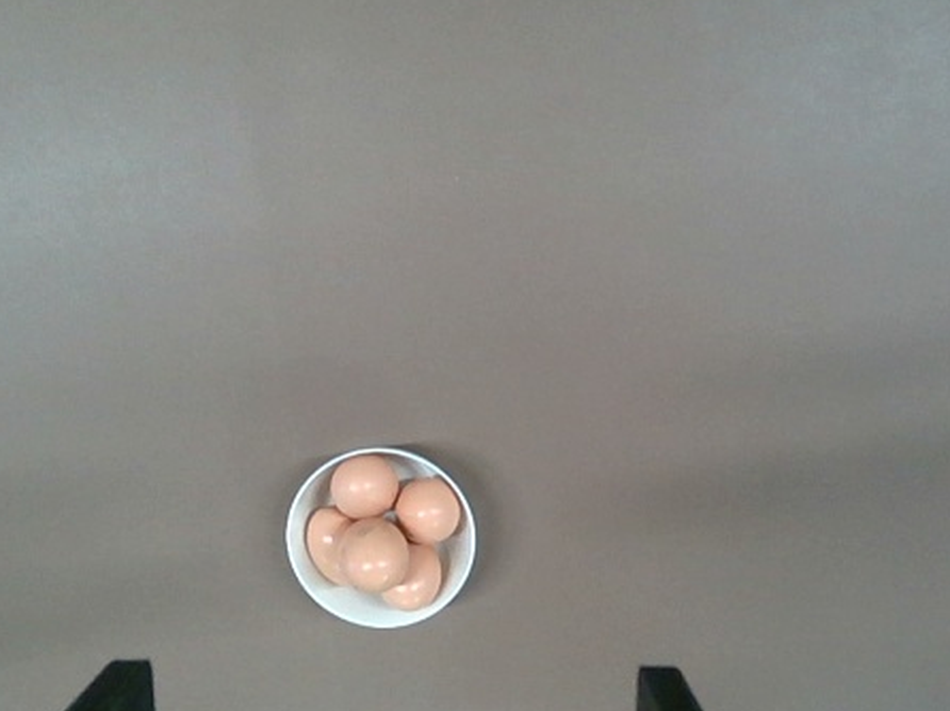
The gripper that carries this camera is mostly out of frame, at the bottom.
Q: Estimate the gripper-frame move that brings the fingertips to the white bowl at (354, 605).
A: Left 5.1 cm / down 12.5 cm / forward 35.5 cm.
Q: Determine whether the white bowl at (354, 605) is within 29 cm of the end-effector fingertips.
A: No.
